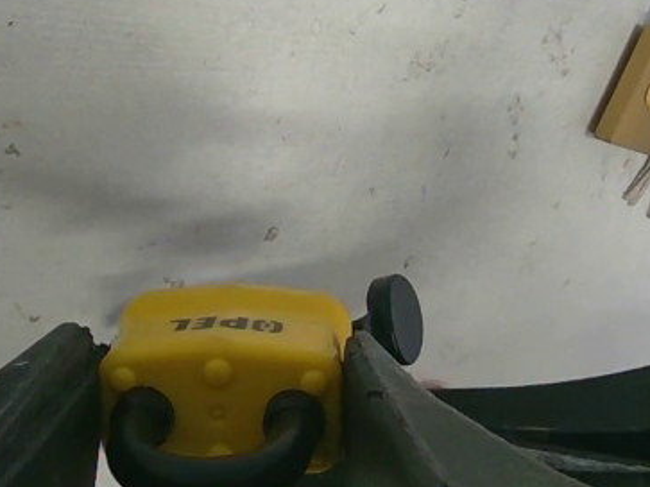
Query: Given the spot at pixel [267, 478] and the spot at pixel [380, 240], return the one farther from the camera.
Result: spot at pixel [380, 240]
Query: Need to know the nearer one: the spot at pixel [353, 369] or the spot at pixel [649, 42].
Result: spot at pixel [353, 369]
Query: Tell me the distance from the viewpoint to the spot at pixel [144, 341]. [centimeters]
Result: 13.0
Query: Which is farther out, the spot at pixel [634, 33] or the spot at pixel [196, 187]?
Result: spot at pixel [634, 33]
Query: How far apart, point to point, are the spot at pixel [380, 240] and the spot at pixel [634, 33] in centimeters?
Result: 15.1
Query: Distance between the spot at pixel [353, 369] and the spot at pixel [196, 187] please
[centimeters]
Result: 11.4
